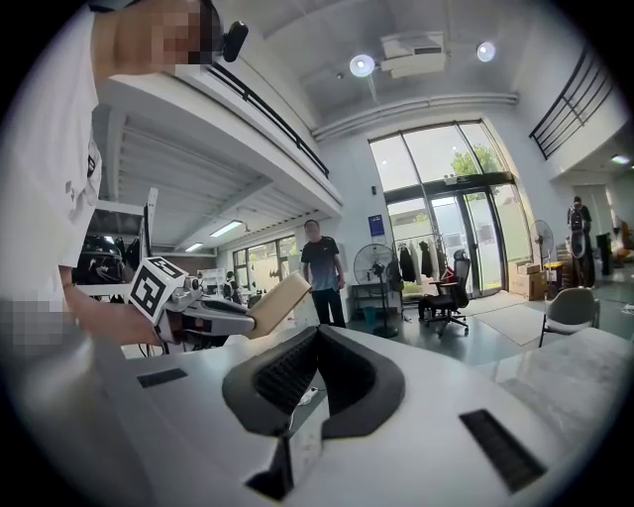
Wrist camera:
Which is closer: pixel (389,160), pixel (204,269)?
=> pixel (389,160)
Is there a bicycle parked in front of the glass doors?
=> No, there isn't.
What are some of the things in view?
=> People, chairs, standing fans, glass doors, hanging clothes, cardboard boxes, ceiling lights
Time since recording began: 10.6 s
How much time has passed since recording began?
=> 10.6 s
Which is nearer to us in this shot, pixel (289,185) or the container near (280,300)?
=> container near (280,300)
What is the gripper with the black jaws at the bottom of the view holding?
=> It does not appear to be holding anything.
